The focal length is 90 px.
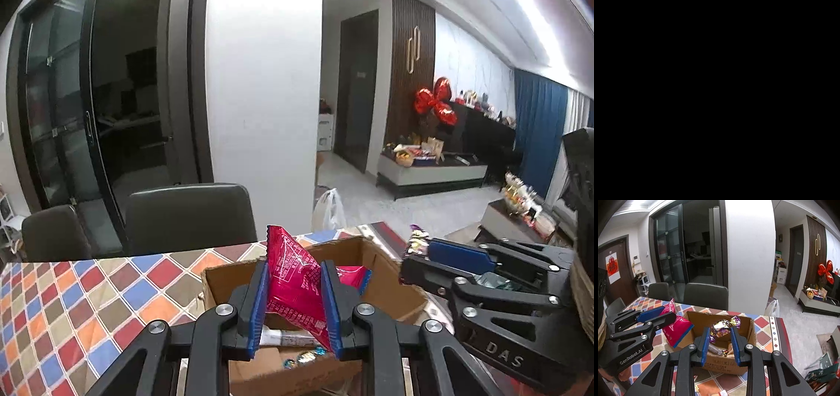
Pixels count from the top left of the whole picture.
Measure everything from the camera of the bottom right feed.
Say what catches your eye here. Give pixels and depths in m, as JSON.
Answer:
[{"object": "red packet", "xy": [676, 328], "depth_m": 0.132}, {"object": "open cardboard box", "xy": [749, 333], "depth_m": 0.289}, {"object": "foil-wrapped candy", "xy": [721, 328], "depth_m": 0.121}]

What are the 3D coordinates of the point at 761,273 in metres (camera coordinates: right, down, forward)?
(0.522, -0.385, 1.070)

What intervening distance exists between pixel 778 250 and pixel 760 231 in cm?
325.8

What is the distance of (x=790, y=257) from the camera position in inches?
82.39

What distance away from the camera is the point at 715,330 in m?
0.122

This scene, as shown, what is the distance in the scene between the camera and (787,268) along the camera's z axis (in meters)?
2.376

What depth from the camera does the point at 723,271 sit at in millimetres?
1192

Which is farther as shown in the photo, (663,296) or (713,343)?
(663,296)

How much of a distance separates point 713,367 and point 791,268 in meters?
3.406

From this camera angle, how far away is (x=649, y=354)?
29.0cm

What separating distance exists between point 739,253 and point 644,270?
2.090m

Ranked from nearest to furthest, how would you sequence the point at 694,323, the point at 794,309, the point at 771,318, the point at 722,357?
the point at 722,357
the point at 694,323
the point at 771,318
the point at 794,309

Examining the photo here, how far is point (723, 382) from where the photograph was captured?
0.229 metres

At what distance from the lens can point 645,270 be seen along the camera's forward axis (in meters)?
1.532

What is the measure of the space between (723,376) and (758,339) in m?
0.220

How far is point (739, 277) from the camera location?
1.186 meters

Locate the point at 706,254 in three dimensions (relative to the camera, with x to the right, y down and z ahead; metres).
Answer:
(-0.521, -1.897, 3.187)

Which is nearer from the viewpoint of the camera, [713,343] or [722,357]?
[722,357]
